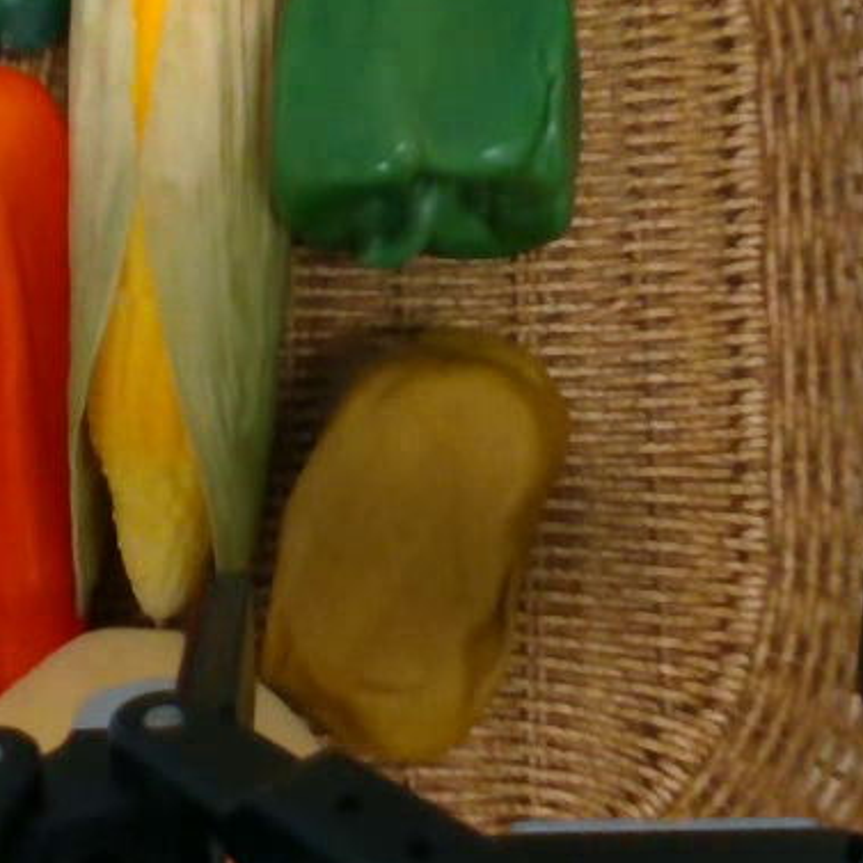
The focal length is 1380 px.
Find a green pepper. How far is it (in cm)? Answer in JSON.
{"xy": [426, 76], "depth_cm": 27.8}
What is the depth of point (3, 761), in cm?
12.9
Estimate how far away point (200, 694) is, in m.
0.14
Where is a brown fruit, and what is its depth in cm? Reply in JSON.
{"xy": [406, 541], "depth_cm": 28.2}
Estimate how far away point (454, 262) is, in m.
0.33
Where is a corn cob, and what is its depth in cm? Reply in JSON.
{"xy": [165, 243], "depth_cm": 29.8}
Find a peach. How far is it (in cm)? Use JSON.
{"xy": [90, 671], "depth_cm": 29.3}
